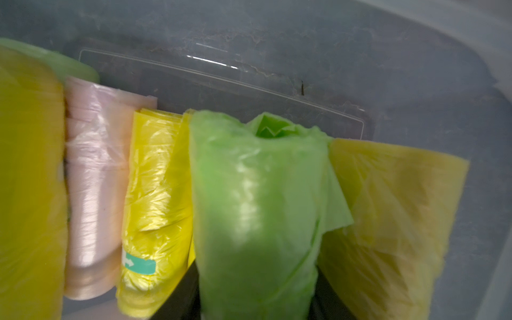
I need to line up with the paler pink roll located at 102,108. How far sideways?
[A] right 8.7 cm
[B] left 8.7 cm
B
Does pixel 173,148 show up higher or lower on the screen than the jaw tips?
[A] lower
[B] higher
B
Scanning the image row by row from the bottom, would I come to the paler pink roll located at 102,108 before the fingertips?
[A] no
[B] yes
A
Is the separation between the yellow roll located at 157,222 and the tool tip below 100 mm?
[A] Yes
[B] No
A
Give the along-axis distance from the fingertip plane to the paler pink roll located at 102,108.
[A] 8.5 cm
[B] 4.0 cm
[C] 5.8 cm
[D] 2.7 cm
B
